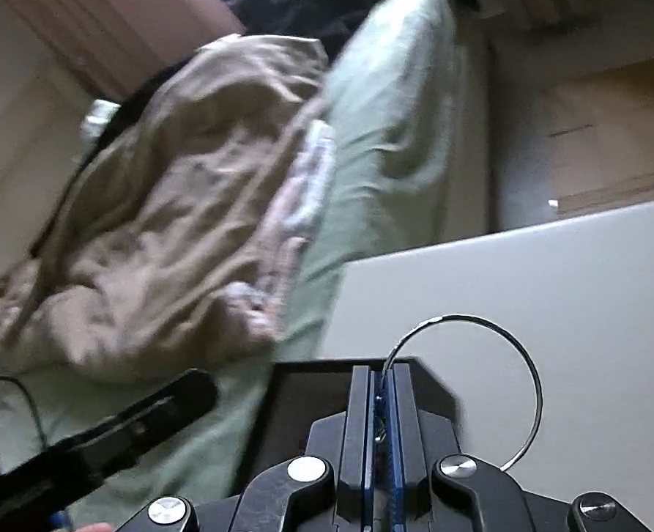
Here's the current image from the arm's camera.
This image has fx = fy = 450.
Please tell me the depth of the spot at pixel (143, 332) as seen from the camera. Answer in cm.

about 41.9 cm

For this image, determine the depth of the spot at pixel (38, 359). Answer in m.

about 0.805 m

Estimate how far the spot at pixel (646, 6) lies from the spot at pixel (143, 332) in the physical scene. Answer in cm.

about 160.2 cm

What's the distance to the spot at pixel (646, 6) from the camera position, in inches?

about 39.4 in

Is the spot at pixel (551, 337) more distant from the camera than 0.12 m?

yes

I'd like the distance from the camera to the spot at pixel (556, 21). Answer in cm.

about 118.8 cm

